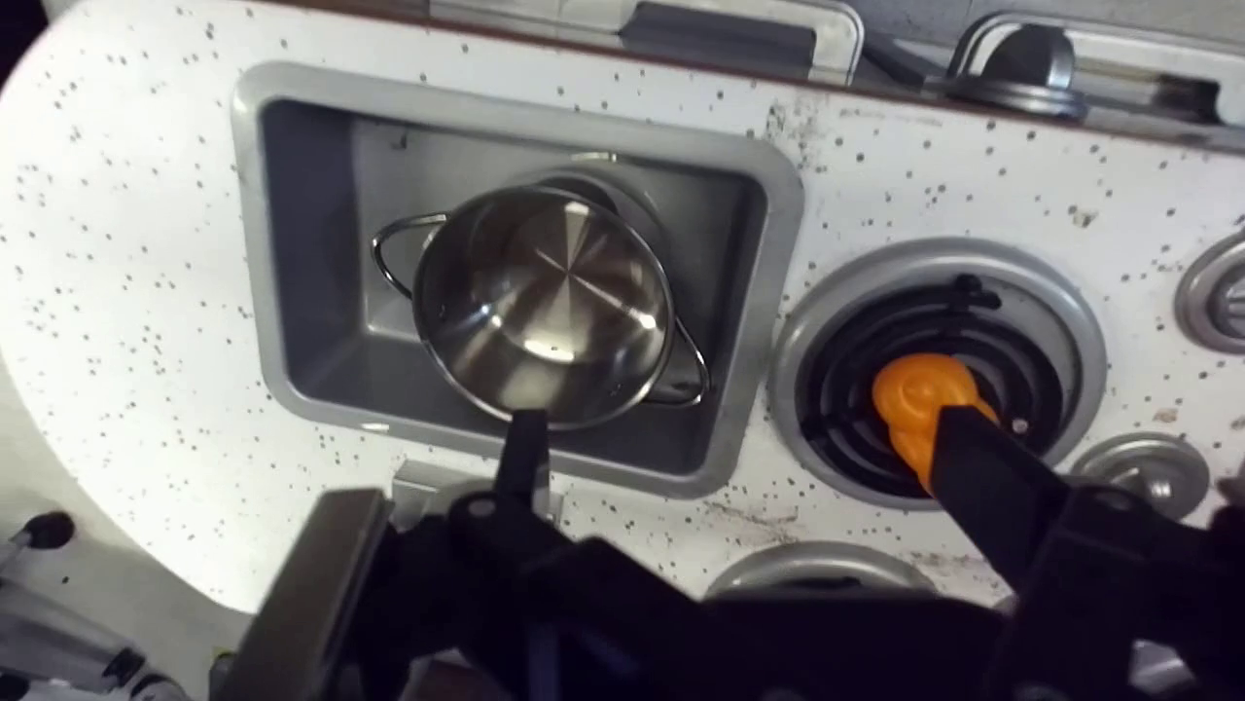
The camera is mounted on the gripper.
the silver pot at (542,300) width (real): 5.0in
